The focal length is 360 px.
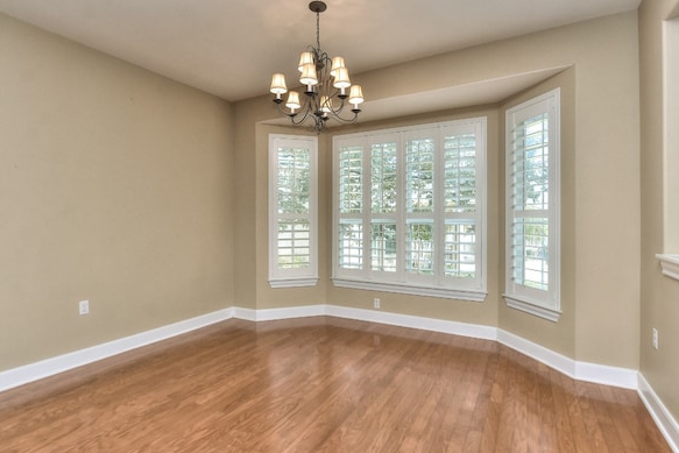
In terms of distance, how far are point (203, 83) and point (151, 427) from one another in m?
3.33

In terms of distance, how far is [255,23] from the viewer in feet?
8.95

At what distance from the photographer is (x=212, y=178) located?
4.33 meters

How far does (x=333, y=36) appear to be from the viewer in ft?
9.54

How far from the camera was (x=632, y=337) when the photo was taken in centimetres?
254

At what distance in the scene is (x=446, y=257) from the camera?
3.80 metres

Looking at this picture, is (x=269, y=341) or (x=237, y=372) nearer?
(x=237, y=372)

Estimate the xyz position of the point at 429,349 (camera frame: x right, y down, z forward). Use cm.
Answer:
(85, 116, 335)

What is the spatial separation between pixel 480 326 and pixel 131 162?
384 cm

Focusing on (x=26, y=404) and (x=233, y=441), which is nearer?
(x=233, y=441)

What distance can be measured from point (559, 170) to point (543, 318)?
1.25 metres

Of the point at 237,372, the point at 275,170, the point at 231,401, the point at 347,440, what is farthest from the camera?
the point at 275,170

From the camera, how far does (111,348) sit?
3.33m

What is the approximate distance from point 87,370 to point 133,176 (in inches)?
69.1

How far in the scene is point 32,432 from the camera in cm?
213

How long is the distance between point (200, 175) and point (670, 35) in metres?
4.19

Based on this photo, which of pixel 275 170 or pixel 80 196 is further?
pixel 275 170

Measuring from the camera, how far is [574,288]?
2706 millimetres

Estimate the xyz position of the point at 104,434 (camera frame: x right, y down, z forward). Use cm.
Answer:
(-135, 120, 210)

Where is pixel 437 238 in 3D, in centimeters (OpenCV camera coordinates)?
(106, 12, 384)

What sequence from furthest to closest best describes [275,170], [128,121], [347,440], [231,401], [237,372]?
[275,170] → [128,121] → [237,372] → [231,401] → [347,440]

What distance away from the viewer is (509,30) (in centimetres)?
279

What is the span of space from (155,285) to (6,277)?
1.21 meters
